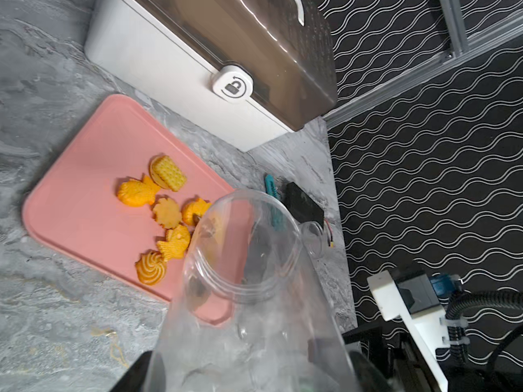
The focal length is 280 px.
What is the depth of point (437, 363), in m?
0.216
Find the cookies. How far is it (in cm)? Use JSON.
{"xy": [165, 212], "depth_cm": 39.9}
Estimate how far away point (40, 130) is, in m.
0.314
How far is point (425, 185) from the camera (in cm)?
76.4
